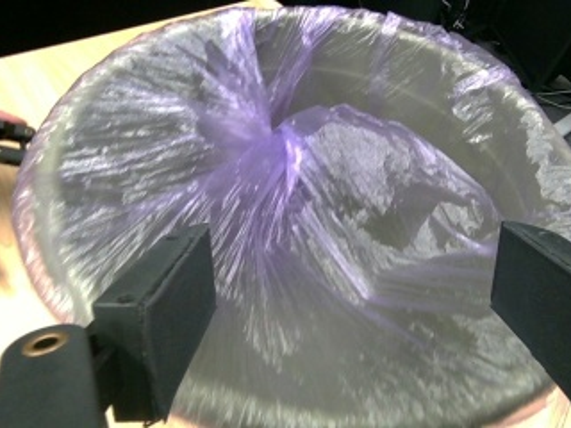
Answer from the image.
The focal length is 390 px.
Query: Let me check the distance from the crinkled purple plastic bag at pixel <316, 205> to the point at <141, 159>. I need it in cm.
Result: 7.0 centimetres
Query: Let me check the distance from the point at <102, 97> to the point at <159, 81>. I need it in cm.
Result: 2.6 centimetres
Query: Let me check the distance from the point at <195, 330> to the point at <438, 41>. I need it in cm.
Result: 19.6 centimetres
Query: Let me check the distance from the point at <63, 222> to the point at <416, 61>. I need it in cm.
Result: 18.4 centimetres
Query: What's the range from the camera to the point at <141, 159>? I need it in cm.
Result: 14.7 centimetres
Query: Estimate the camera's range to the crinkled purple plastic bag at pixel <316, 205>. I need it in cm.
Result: 16.3 centimetres
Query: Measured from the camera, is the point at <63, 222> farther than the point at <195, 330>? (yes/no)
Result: yes
